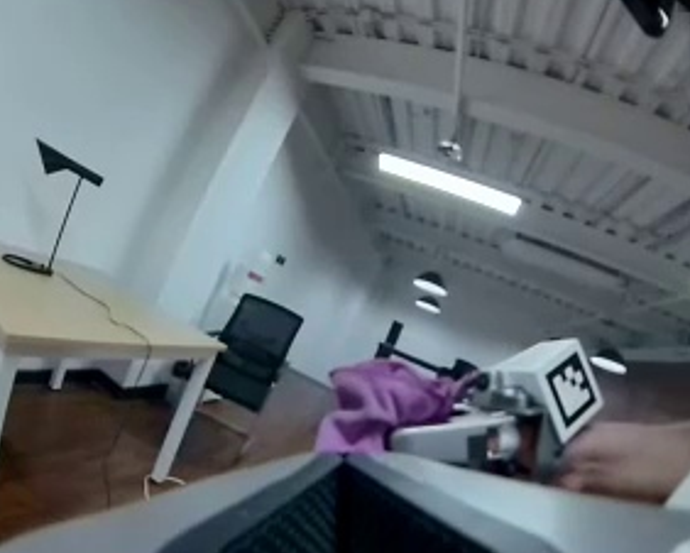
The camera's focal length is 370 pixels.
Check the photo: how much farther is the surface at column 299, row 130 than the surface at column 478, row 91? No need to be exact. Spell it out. One hundred twenty-six centimetres
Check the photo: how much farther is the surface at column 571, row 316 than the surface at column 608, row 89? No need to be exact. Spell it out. Three hundred nine centimetres
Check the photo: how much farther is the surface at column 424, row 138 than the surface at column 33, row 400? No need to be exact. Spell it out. Two hundred twenty-eight centimetres
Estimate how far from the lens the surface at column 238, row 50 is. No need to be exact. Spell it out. Two hundred twenty-two centimetres
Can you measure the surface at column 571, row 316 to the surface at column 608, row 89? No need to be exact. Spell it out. Three hundred ninety-four centimetres
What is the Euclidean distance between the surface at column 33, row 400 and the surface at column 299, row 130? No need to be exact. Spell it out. Three hundred twelve centimetres
